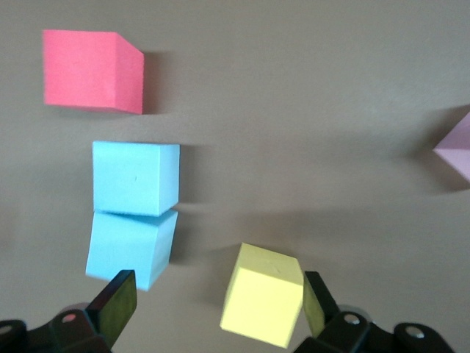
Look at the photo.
[request] After swapping the positions of the pink block seen at (93, 69) and the yellow cube seen at (263, 297) in an editor, which side of the yellow cube seen at (263, 297) is the pink block seen at (93, 69) on, right or left?
[reply] right
[request] After rotating the image 360 degrees, is the light blue block seen at (136, 176) on the right or left of the yellow cube seen at (263, 297)?
[reply] left
[request] If the photo were rotated 360 degrees, which side would the light blue block seen at (136, 176) end up on, left or right?
[reply] left
